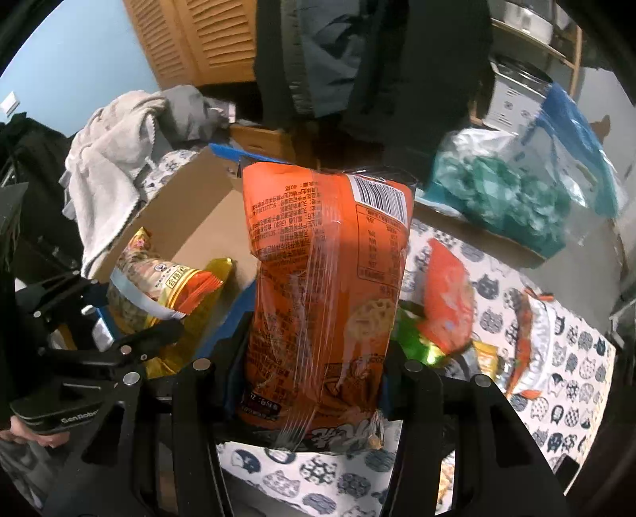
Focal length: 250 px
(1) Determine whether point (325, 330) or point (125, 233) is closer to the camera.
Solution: Point (325, 330)
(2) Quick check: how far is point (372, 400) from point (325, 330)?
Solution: Approximately 3.7 cm
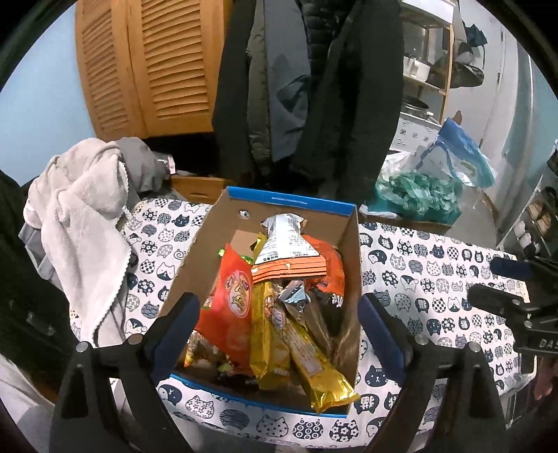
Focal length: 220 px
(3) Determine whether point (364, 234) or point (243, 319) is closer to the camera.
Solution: Point (243, 319)
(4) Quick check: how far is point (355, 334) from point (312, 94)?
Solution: Approximately 61.0 cm
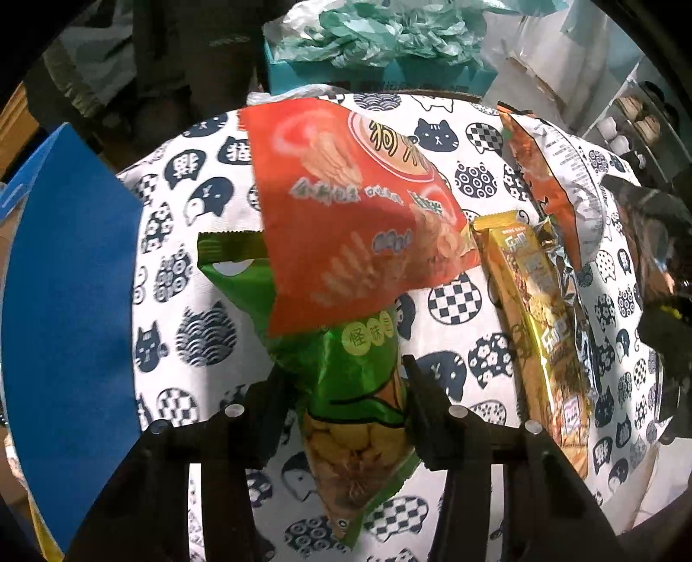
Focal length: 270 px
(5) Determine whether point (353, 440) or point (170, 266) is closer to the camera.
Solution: Point (353, 440)
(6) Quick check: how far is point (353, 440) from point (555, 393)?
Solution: Approximately 13.1 cm
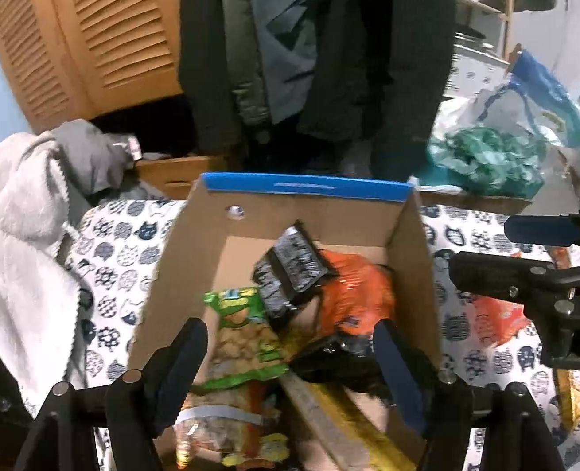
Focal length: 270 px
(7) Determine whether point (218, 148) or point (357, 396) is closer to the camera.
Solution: Point (357, 396)
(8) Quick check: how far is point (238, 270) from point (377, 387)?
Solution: Approximately 21.7 cm
